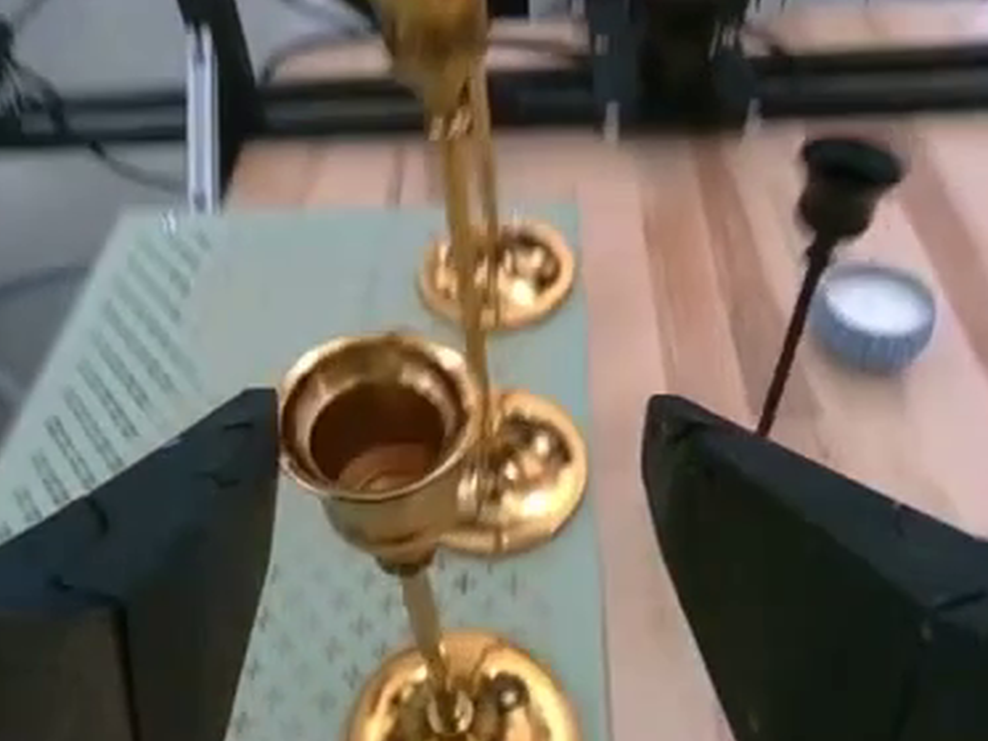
aligned with the gold candle stick holder at (x=515, y=498) within 5 cm? (yes/no)
Answer:
no
In the direction the gripper is pointing, how far off is the gold candle stick holder at (x=515, y=498)?
Answer:
14.5 cm
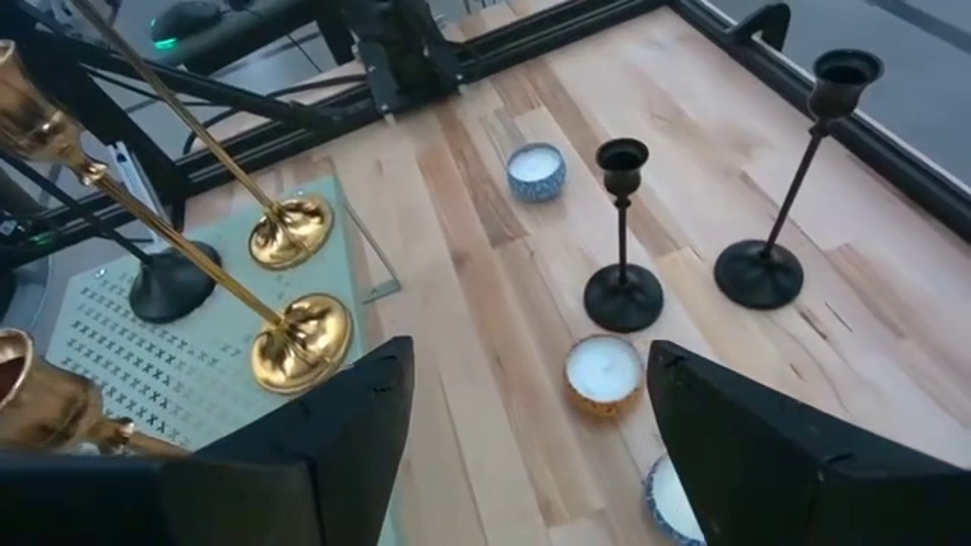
In the direction the gripper is pointing, how far off is the gold holder at (x=301, y=343)?
Answer:
15.6 cm
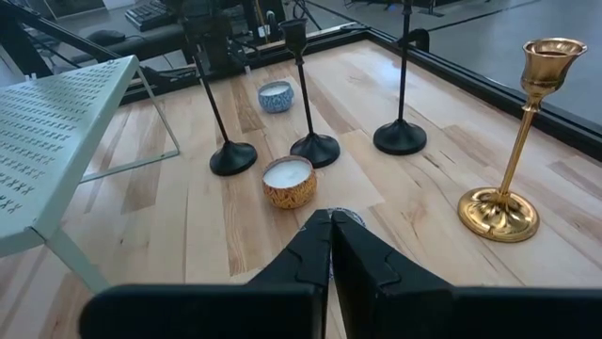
In the direction the gripper is pointing, how far off is the gold holder at (x=499, y=215)?
Answer:
14.5 cm
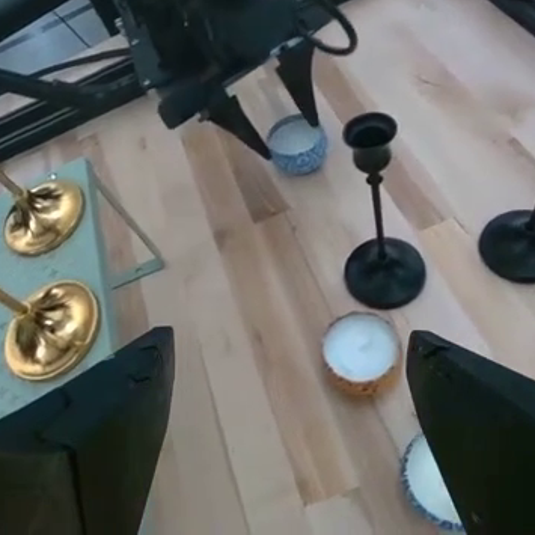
In the direction the gripper is pointing, how far off is the gold holder at (x=42, y=219)?
Answer:
24.1 cm
